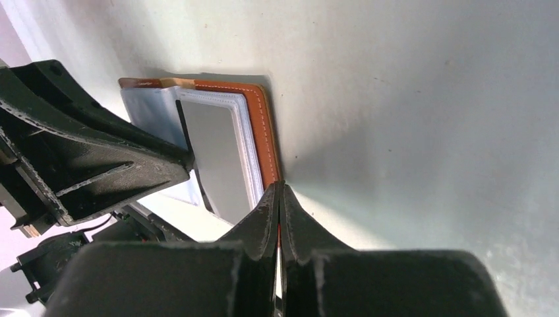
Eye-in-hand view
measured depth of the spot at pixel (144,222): 42 cm
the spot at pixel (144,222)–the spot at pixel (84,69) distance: 22 cm
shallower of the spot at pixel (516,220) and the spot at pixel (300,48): the spot at pixel (516,220)
